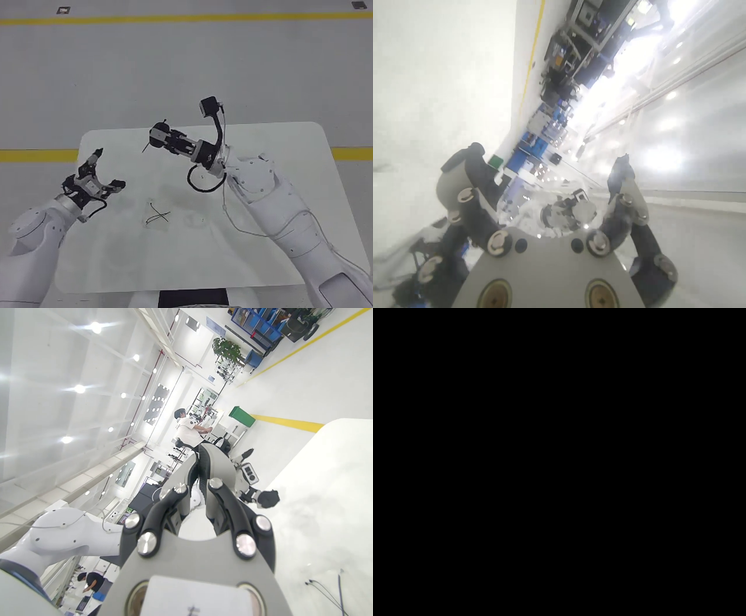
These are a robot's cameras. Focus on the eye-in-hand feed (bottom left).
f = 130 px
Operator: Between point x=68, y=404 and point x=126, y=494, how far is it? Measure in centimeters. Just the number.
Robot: 397.5
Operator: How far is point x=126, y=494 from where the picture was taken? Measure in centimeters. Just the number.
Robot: 588.8
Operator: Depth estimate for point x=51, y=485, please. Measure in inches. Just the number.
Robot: 165.6
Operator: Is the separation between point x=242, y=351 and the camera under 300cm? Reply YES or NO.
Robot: NO.
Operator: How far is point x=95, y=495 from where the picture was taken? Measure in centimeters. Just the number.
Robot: 543.2
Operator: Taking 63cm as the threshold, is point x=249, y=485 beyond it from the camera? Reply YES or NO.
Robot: NO.
